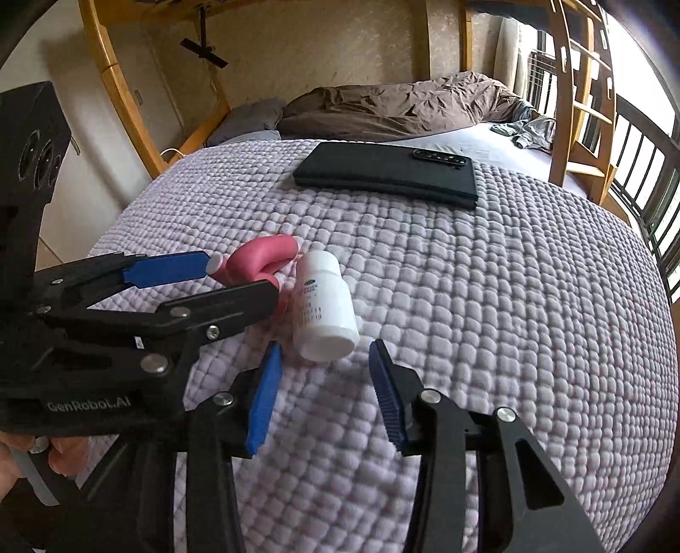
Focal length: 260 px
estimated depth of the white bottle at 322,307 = 11.5 cm
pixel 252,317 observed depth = 10.2 cm
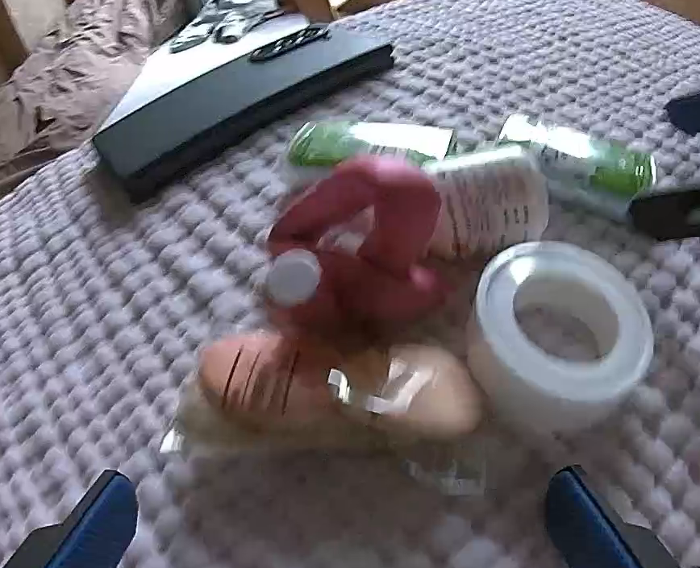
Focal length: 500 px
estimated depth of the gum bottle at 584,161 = 16.1 cm
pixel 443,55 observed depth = 26.0 cm
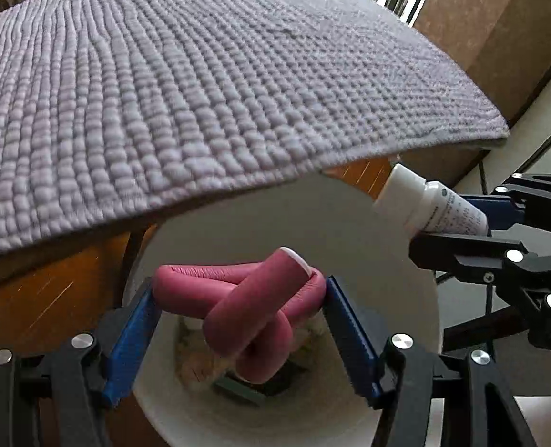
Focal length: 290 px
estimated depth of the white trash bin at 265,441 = 22.4 cm
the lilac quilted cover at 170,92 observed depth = 16.6 cm
